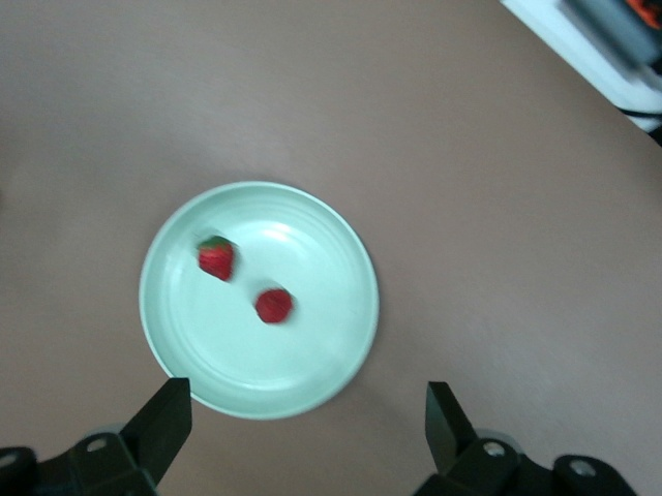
Point [229, 451] — depth, in metres? Just the number.
0.366
Is point [465, 91] more distant from the camera than 0.8m? Write 1 for yes and 0 for no.
0
What is the distance between the camera and point [194, 187], in metres? Just the number.
0.355
